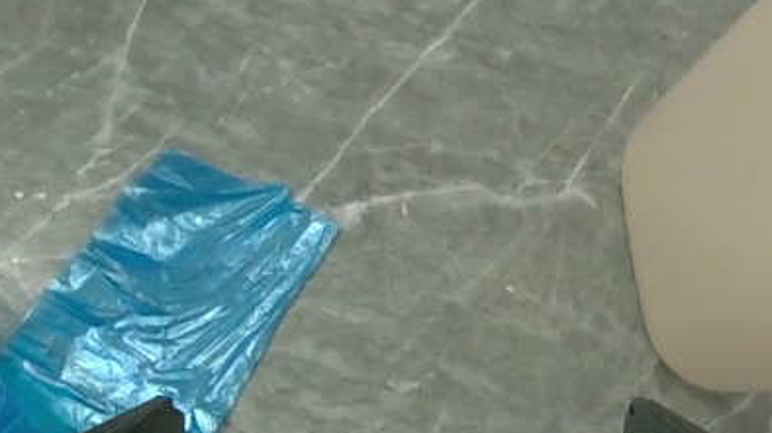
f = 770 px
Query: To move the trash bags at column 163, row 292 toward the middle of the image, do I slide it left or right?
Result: right
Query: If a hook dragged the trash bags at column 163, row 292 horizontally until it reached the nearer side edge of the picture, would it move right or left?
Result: left
